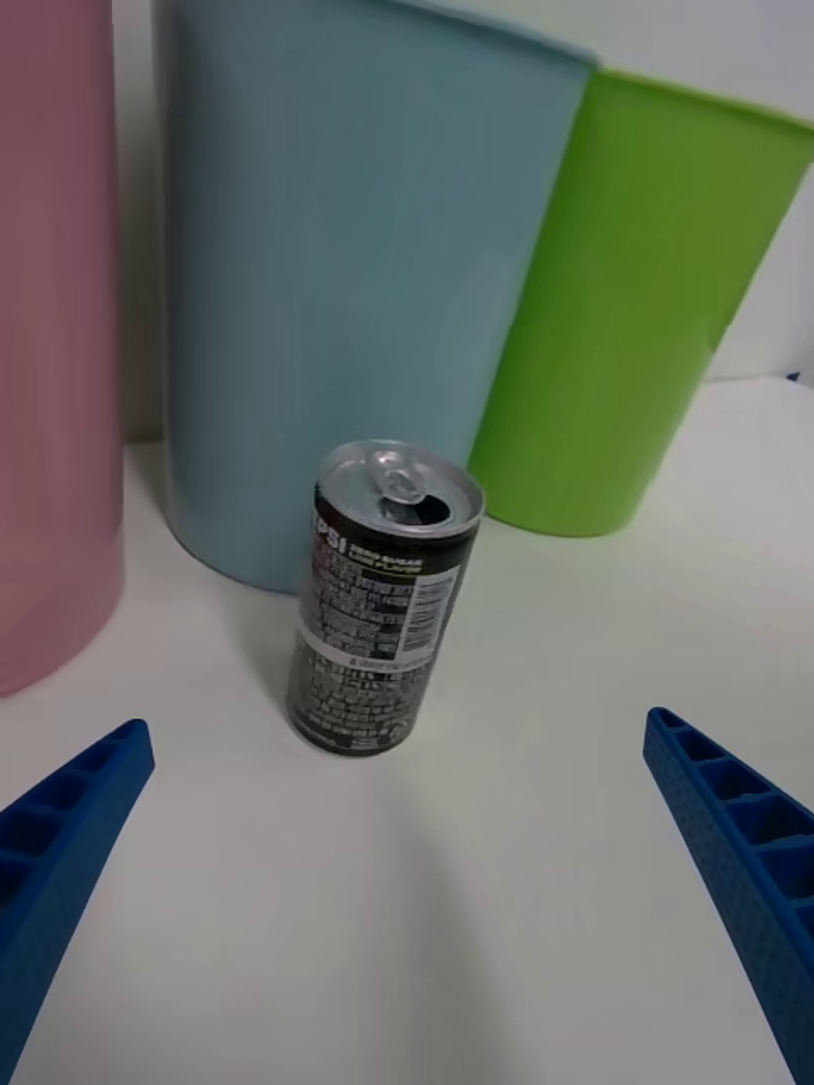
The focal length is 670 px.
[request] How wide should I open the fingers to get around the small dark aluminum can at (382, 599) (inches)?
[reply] 1.8 inches
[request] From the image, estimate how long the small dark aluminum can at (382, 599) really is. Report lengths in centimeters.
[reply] 11.2 centimeters
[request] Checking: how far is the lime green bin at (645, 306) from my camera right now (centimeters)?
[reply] 31.4 centimeters
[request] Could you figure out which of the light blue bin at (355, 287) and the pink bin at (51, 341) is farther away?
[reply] The light blue bin
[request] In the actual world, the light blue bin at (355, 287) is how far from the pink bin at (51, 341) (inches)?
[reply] 3.8 inches
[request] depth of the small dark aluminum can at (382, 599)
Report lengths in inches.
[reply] 7.8 inches
